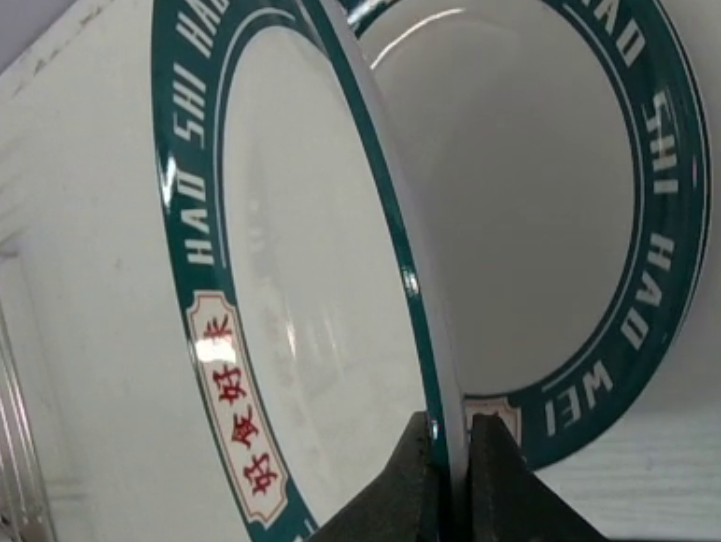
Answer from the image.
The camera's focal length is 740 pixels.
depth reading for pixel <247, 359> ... 0.261 meters
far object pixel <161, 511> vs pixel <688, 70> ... Pixel <161, 511>
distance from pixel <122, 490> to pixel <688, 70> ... 0.463 meters
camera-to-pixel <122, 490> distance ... 0.521 meters
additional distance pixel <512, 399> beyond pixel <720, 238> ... 0.048 meters
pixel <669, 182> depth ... 0.198 meters
